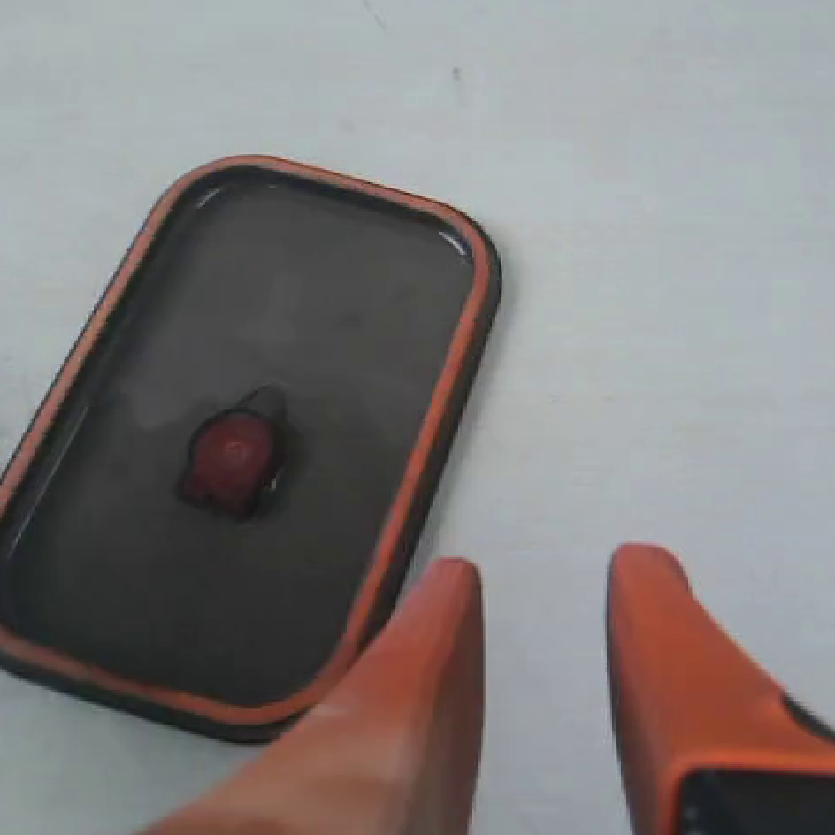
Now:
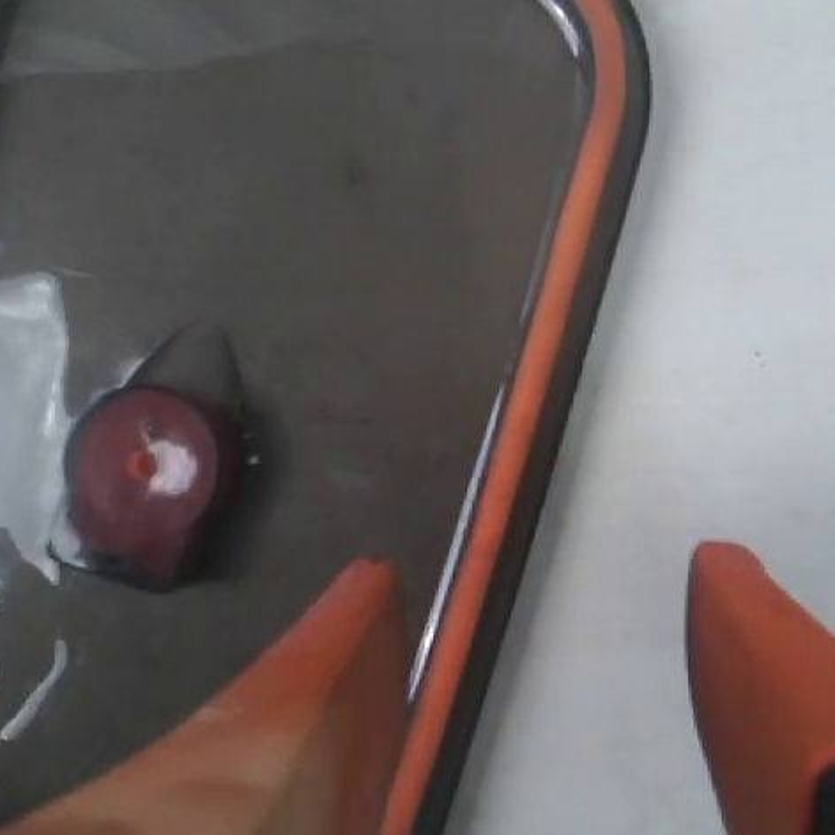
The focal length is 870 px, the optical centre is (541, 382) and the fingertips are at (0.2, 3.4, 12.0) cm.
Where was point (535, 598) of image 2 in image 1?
[432, 540]
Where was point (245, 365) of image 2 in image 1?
[289, 407]
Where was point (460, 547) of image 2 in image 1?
[392, 506]
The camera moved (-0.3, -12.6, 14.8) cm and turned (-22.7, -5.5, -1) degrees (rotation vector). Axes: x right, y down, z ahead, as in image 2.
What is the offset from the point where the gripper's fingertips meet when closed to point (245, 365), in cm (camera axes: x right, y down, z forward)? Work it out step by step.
Match in image 1: (289, 407)
Lens distortion: small
Without the rotation = (289, 407) rotated by (22.7, 5.5, 1) degrees = (367, 47)
Parallax in y = 47 - 365 = -318 px
Pixels from centre = 47 - 382 = -335 px
Depth = (focal length * move down - pixels from centre * move ahead) / parallax = (870 * (-12.6) - (-335) * 14.8) / (-318) = (-10962 - (-4958)) / (-318) = -6004 / (-318) = 18.9 cm
Right of the camera = (x - centre x) * depth / focal length = (245 - 541) * 18.9 / 870 = -6.4 cm
Down from the camera = (y - centre y) * depth / focal length = (365 - 382) * 18.9 / 870 = -0.4 cm
From the fingertips = (right, down, depth) - fingertips = (-6.4, -0.4, 18.9) - (0.2, 3.4, 12.0) = (-6.6, -3.8, 6.9) cm
Between the fingers? no
